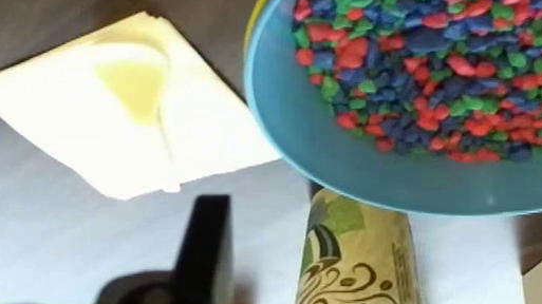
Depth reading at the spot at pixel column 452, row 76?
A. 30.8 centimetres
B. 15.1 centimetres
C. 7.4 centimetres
A.

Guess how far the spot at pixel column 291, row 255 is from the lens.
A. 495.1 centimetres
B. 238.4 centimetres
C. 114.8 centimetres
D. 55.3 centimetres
D.

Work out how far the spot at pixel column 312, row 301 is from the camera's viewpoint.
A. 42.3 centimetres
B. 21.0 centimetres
A.

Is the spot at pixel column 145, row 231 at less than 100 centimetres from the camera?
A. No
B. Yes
B.

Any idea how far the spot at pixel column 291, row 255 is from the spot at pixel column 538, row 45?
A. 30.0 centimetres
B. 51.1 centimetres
A.

